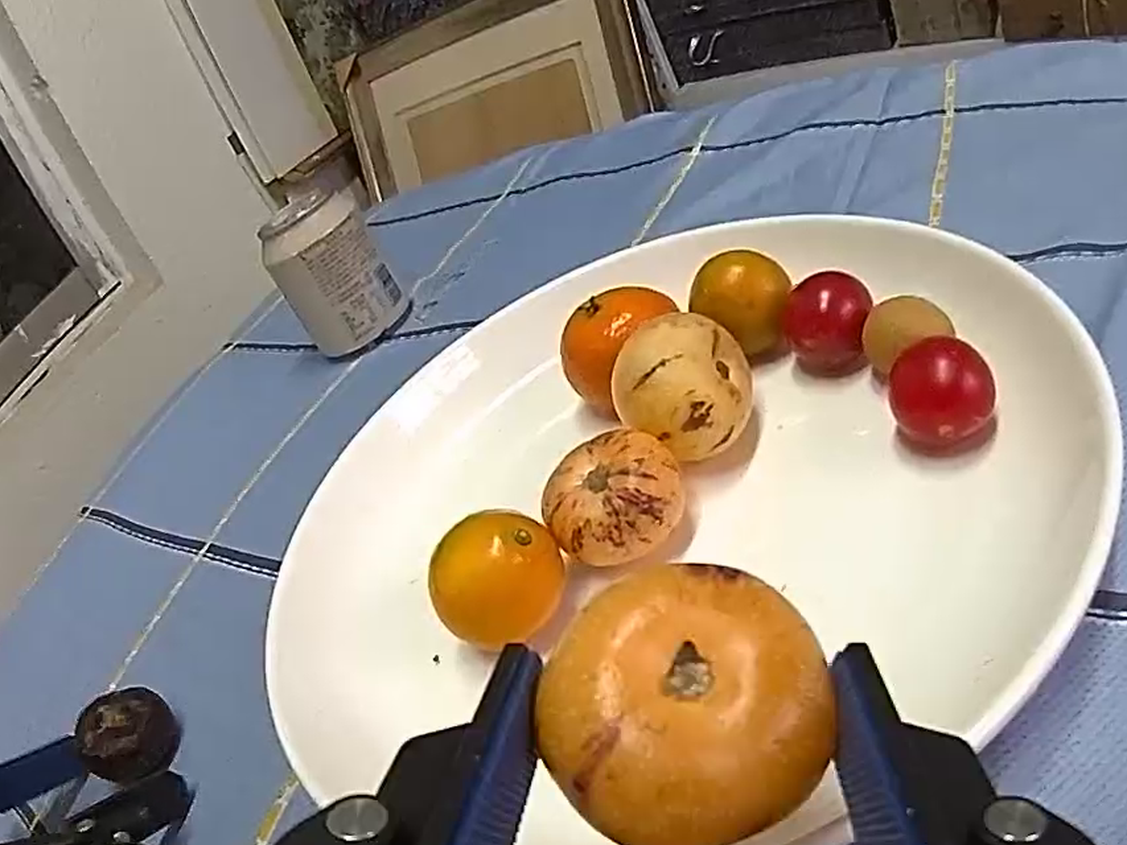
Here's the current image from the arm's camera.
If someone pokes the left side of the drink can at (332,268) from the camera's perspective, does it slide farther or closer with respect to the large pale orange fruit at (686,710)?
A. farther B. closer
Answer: B
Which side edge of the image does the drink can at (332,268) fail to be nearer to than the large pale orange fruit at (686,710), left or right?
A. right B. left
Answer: A
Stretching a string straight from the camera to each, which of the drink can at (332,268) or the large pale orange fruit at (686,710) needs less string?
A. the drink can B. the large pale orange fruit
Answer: B
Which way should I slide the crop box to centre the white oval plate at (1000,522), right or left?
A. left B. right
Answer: B
